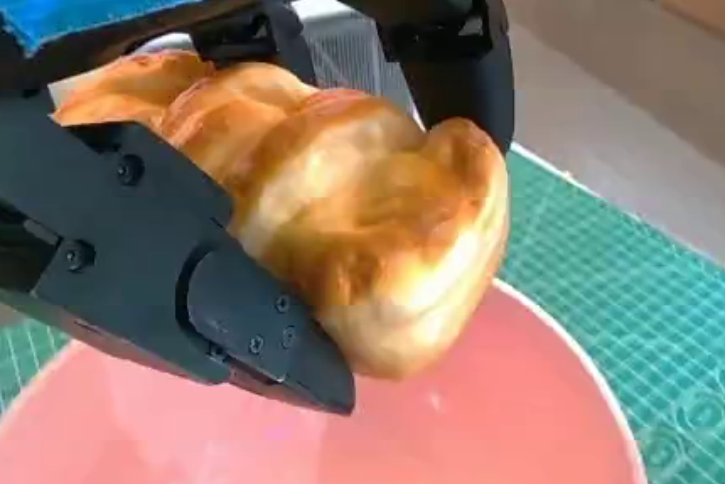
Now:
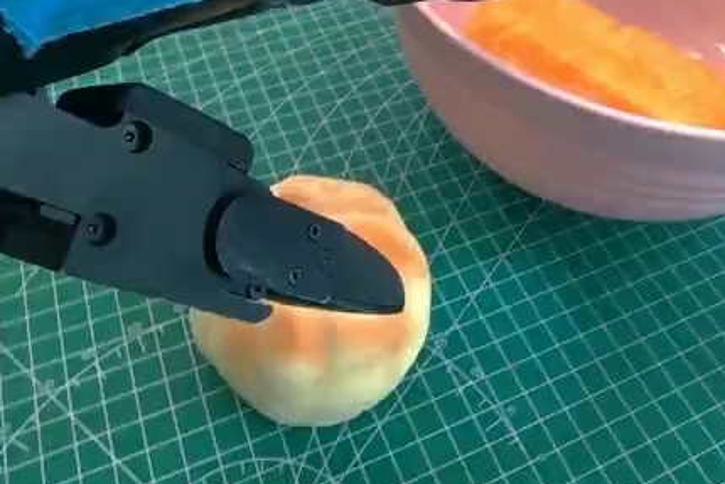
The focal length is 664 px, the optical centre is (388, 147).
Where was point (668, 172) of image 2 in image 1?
out of view
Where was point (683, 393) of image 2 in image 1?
out of view
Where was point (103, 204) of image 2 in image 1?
on the gripper
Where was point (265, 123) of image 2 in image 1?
out of view
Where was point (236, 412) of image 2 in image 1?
out of view
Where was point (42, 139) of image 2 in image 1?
on the gripper
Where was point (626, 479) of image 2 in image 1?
out of view
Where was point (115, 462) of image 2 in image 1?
out of view
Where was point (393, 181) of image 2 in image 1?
out of view
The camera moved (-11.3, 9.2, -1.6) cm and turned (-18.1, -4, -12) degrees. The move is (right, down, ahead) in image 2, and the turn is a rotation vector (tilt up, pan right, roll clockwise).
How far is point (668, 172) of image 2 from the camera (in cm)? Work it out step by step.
Same point in image 1: out of view, so can't triangulate
Estimated depth ≈ 18.4 cm
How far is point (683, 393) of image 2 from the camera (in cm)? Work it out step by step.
Same point in image 1: out of view, so can't triangulate
Estimated depth ≈ 22.2 cm
